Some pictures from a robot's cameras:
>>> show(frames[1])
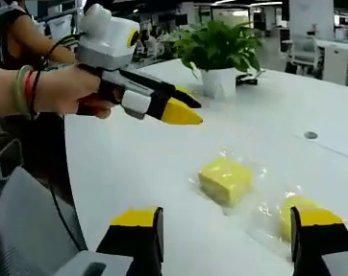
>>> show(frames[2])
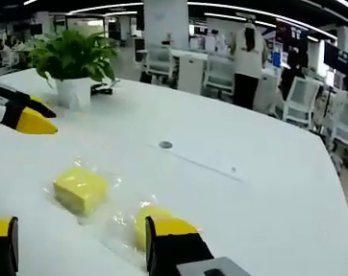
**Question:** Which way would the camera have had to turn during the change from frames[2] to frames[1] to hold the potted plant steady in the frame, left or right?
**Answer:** right

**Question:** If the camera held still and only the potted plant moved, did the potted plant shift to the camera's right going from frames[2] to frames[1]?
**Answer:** yes

